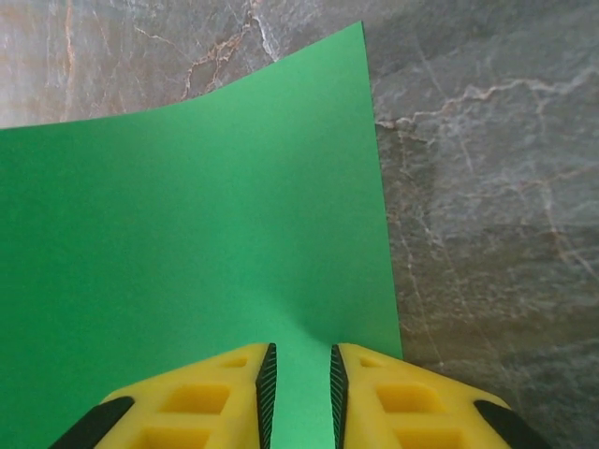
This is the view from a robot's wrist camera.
Input: Using depth, how far is point (275, 409) from point (201, 36)? Answer in cm. A rough figure will do.
Output: 11
Input: Using depth, how far is point (445, 253) from point (341, 348)? Answer in cm. A rough figure will do.
Output: 3
Input: Using depth, how far is point (221, 298) from point (22, 62)? Answer in cm. A rough figure will do.
Output: 28
Input: Distance of point (201, 36) from camera < 17 cm?
Output: yes
Input: Is point (245, 408) at a shallower depth than point (275, 409)?
Output: yes
Input: What distance is point (341, 348) from the camera at? Answer in cm. A rough figure will do.
Output: 9
